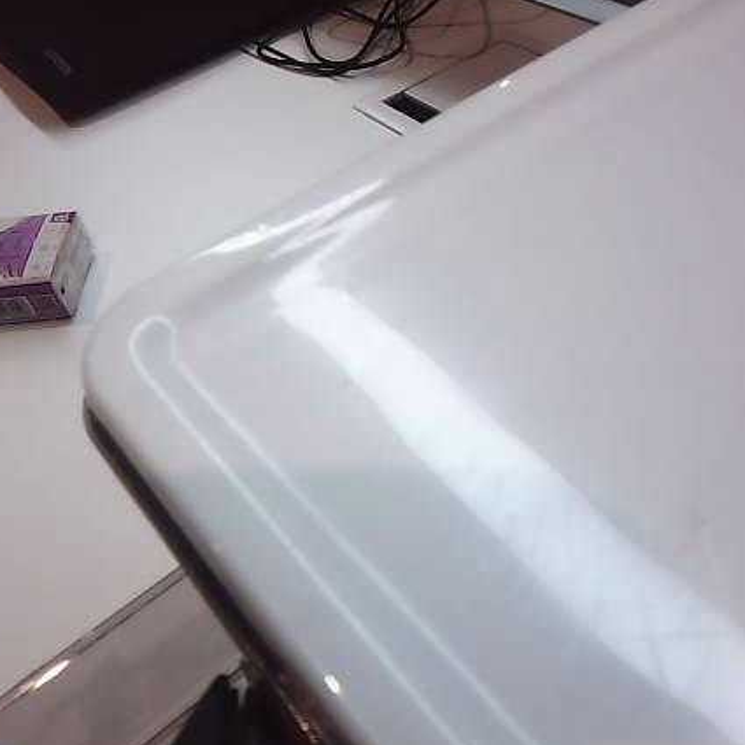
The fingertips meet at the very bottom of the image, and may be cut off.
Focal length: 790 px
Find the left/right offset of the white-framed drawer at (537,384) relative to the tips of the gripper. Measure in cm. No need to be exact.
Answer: About 4 cm to the right, I think.
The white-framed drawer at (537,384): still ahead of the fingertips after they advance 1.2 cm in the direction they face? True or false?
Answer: True.
